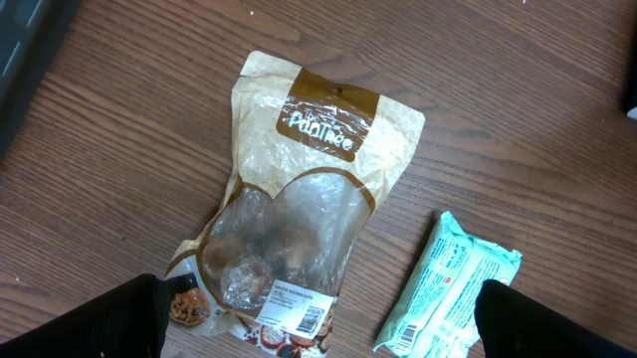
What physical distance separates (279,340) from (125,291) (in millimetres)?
195

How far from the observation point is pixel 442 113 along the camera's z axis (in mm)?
281

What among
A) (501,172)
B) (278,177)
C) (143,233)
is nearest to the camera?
(278,177)

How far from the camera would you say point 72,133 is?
0.259 meters

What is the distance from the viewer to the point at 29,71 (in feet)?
0.780

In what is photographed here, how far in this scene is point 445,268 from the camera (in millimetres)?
255

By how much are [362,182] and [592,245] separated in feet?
0.735

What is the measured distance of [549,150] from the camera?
0.945 feet

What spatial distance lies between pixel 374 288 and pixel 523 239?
141mm

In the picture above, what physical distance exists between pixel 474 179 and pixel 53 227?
1.162ft

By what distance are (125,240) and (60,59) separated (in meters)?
0.155

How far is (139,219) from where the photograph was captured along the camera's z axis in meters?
0.263

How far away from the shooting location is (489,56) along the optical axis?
28.3 cm

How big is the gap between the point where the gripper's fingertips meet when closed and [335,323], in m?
0.202

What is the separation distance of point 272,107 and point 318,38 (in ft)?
0.261

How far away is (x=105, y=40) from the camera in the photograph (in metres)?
0.260

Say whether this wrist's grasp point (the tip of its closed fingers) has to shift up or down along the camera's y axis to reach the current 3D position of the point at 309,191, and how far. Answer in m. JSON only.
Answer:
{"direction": "up", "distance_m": 0.025}

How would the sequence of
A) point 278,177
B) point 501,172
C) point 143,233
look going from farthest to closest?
point 501,172, point 143,233, point 278,177

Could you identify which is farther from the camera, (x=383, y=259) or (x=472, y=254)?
(x=383, y=259)

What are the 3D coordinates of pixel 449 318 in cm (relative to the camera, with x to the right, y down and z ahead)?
(10.5, 11.3, 26.0)

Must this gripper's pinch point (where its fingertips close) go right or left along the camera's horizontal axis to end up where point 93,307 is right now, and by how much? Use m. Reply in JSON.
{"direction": "left", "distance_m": 0.049}

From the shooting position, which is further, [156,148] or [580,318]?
[580,318]

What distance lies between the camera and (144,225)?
0.864ft

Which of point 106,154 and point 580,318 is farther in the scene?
point 580,318

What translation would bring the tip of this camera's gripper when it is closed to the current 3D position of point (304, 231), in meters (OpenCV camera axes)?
(-0.011, 0.005, 0.149)

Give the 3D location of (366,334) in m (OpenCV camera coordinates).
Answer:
(0.040, 0.134, 0.278)

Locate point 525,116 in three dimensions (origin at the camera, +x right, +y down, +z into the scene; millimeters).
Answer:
(183, -56, 286)
